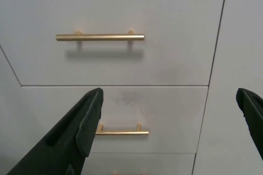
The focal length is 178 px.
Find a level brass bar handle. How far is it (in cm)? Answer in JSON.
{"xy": [101, 37], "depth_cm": 29.5}
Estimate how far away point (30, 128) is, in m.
0.455
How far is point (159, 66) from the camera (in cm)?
34.9
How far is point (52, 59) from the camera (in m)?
0.334
